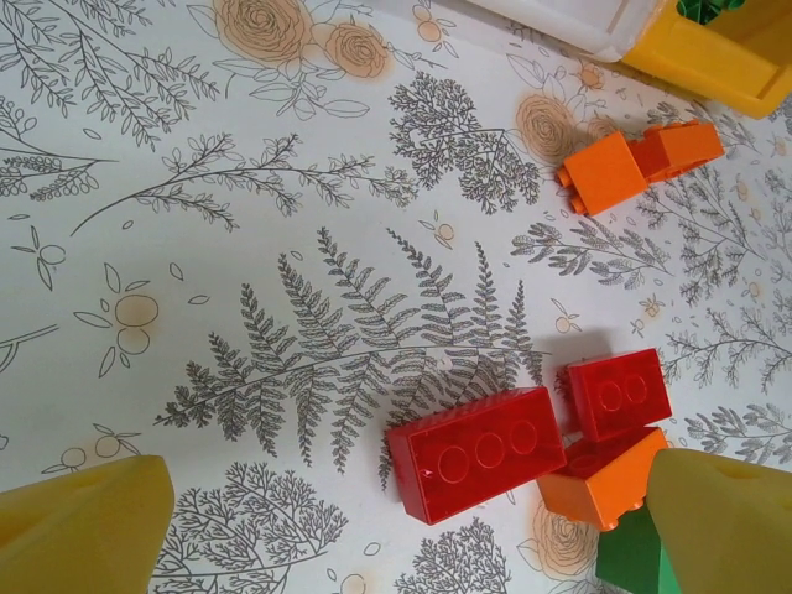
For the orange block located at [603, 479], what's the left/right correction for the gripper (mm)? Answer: 76mm to the right to line up with the orange block located at [603, 479].
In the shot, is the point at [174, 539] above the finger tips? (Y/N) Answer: N.
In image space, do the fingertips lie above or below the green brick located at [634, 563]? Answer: The fingertips appear above the green brick located at [634, 563] in the 2D image.
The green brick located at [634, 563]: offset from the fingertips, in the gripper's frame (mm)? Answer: The TCP reaches the green brick located at [634, 563] after a tool-frame translation of 95mm to the right, 113mm down and 60mm forward.
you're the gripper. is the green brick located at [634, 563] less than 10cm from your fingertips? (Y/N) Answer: N
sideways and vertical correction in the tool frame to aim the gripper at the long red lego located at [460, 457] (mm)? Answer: To line the gripper up with the long red lego located at [460, 457] in its own frame, it should move 20mm to the right and 55mm down.
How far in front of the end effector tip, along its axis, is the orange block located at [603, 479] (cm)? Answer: Around 6.6cm forward.
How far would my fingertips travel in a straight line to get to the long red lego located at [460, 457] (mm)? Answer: That's about 84mm.
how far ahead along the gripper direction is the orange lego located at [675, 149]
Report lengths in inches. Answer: Something like 7.2in.
